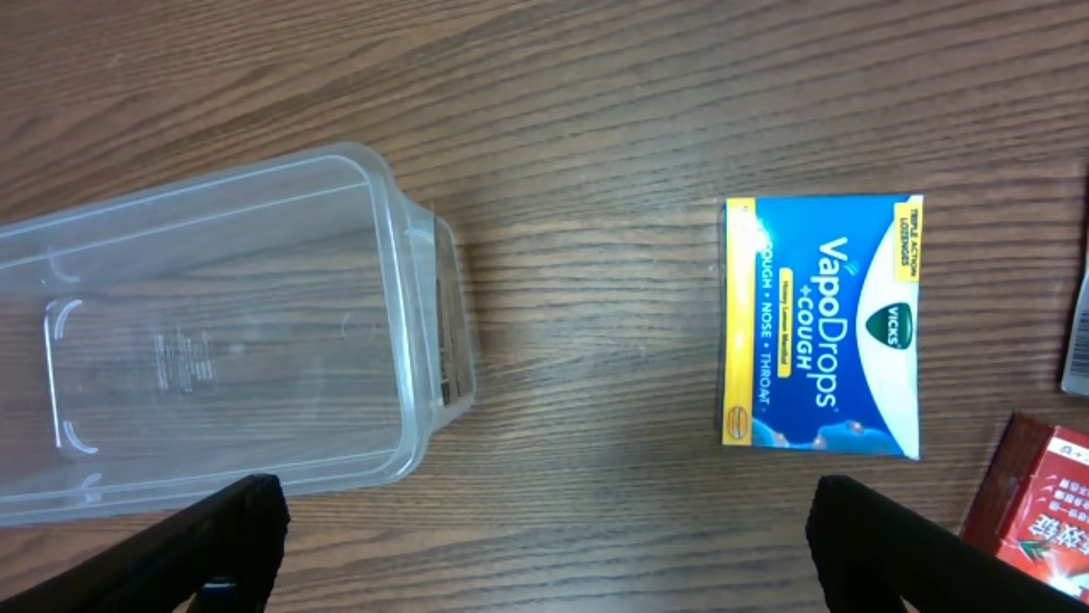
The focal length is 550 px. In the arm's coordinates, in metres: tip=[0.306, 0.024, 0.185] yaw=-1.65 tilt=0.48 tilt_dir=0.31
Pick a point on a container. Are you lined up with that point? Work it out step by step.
Container: pixel (235, 332)
Where the gripper would land: (614, 377)
Error right in the image ≈ -0.232 m
Error up in the image ≈ 0.021 m
Image right, in the arm's axes = (cos(yaw), sin(yaw)) = (cos(-1.65), sin(-1.65)) = (-0.079, -0.997)
Image up, in the arm's axes = (-sin(yaw), cos(yaw)) = (0.997, -0.079)
Move = error right × image right + error up × image up = -0.232 × (-0.079, -0.997) + 0.021 × (0.997, -0.079) = (0.039, 0.230) m
Target = tip + move = (0.306, 0.024) + (0.039, 0.230) = (0.345, 0.254) m
Distance to move = √(0.039² + 0.230²) = 0.233 m
Lined up (within 0.02 m)? 0.233 ≥ 0.02, so no
